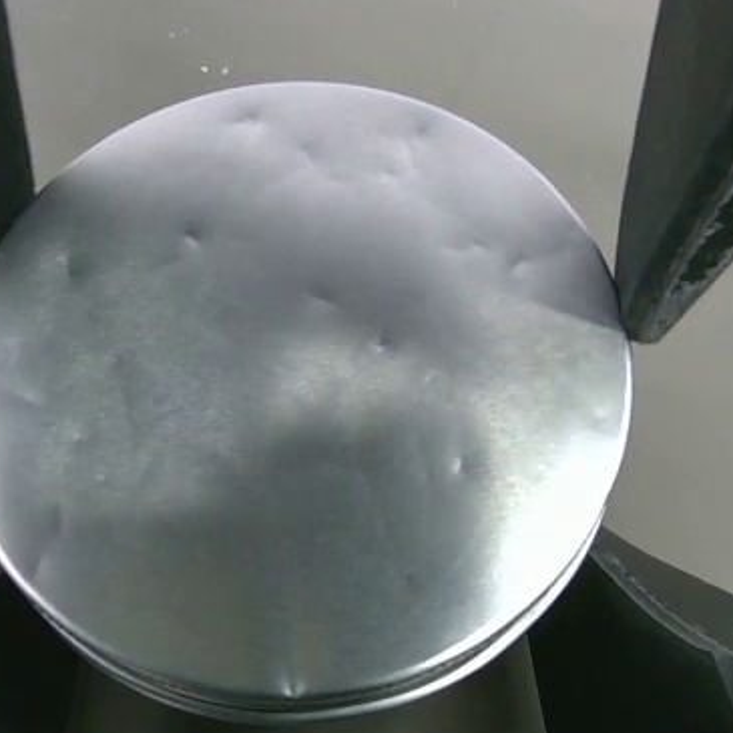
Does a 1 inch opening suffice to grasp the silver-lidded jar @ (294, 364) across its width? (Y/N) N
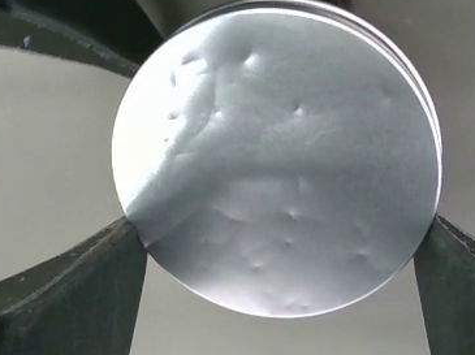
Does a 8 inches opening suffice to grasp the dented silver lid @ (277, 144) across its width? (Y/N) Y
